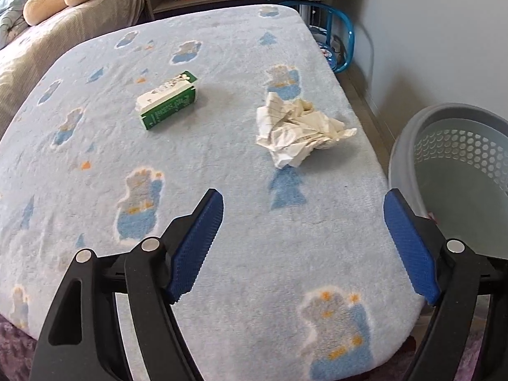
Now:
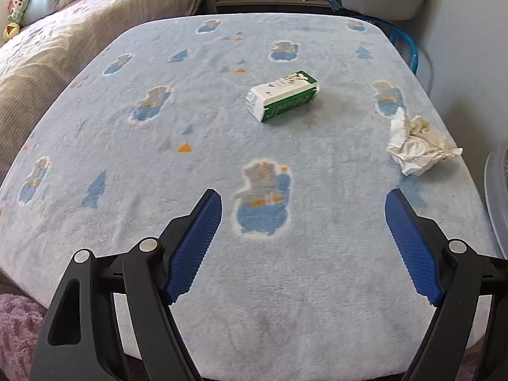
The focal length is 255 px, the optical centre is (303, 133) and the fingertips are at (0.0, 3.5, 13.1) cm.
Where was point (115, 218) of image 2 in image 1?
[39, 235]
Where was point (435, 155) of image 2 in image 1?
[308, 141]
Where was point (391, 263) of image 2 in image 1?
[255, 270]
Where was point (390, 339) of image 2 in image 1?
[254, 354]
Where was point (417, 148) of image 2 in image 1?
[286, 136]
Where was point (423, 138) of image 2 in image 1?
[297, 123]
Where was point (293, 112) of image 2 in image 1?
[177, 115]
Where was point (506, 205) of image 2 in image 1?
[409, 184]
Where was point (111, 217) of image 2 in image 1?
[37, 235]
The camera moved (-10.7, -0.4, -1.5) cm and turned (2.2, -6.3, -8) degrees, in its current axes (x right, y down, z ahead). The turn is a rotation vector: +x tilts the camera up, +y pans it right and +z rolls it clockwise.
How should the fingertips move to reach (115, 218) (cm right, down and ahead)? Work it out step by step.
In image 1: (39, 235)
Lens distortion: too large to triangulate
Depth ≈ 19.1 cm
Right of the camera ≈ -18.6 cm
Down from the camera ≈ 8.4 cm
Offset = (right, down, depth) − fingertips = (-18.6, 8.4, 19.1) − (0.0, 3.5, 13.1) = (-18.6, 4.9, 6.0) cm
Between the fingers? no
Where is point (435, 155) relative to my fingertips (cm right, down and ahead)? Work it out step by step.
In image 1: (308, 141)
Lens distortion: too large to triangulate
Depth ≈ 23.4 cm
Right of the camera ≈ 13.4 cm
Down from the camera ≈ 2.2 cm
Offset = (right, down, depth) − fingertips = (13.4, 2.2, 23.4) − (0.0, 3.5, 13.1) = (13.4, -1.3, 10.3) cm
Between the fingers? no
